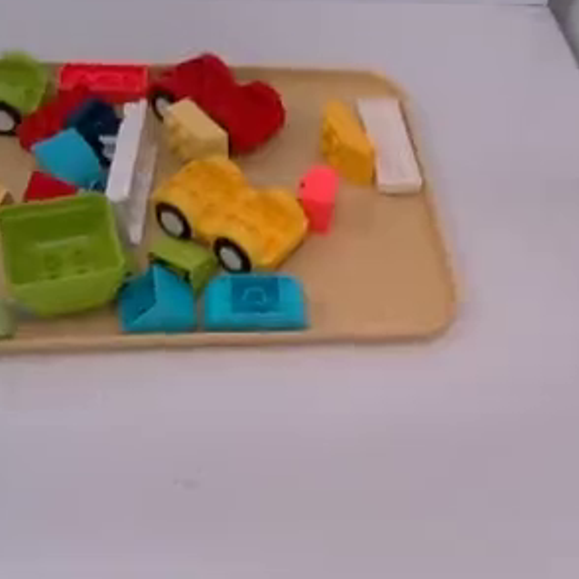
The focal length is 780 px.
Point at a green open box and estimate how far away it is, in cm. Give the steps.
Position in the image: (62, 255)
Edge pixels: (5, 268), (125, 242)
Span in the image = sqrt((125 - 5)^2 + (268 - 242)^2) = 123 px
Physical span ≈ 7.3 cm
Distance from the camera = focal length * physical span / span in the image = 780 * 7.3 / 123 = 46.3 cm
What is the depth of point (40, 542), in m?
0.39
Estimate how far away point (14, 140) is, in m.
0.55
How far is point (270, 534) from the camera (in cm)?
40.5
